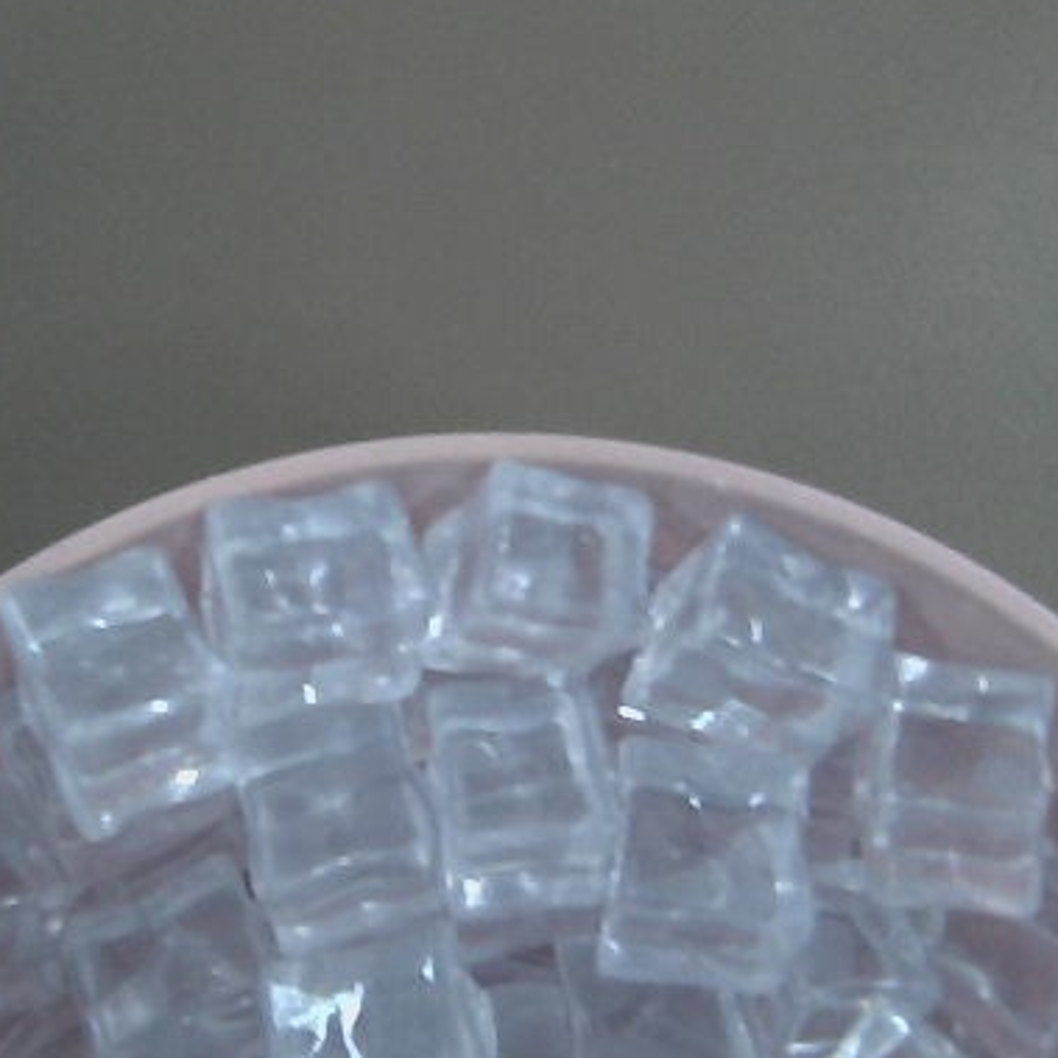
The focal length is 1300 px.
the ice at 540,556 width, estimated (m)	0.026
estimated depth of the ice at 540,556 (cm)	15.7
